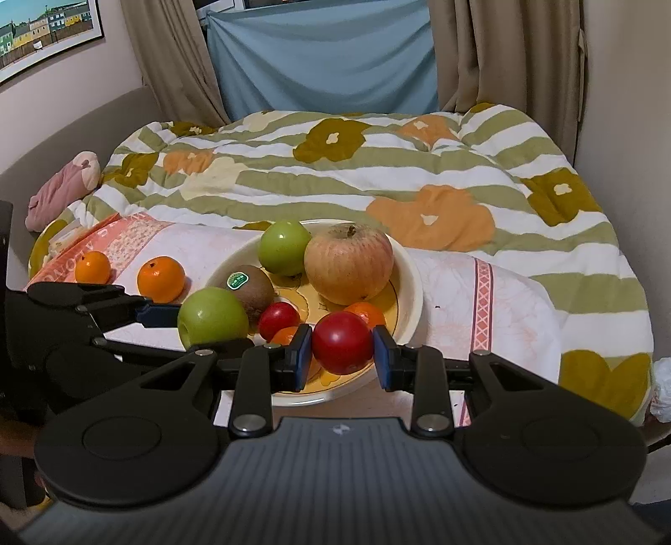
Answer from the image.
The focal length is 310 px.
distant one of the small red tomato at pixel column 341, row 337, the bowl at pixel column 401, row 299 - the bowl
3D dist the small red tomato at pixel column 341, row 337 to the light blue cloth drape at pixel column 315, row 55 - 152.3 cm
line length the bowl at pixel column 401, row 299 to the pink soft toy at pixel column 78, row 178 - 125.0 cm
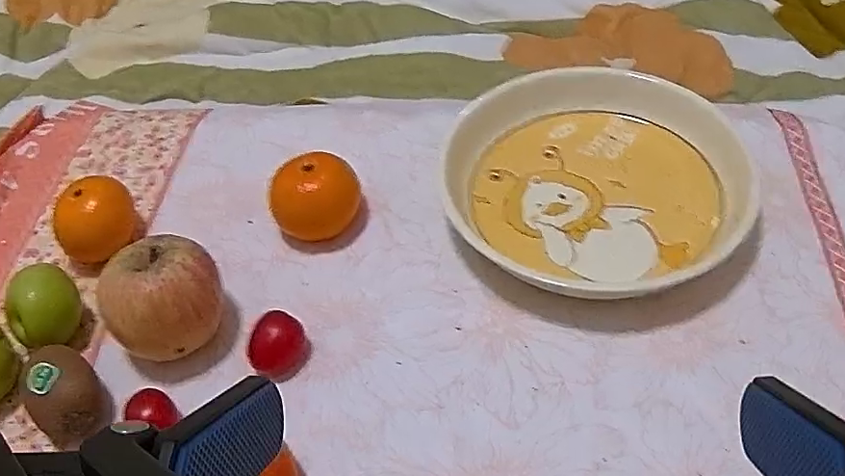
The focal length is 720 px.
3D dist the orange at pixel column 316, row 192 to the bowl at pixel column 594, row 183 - 17.7 cm
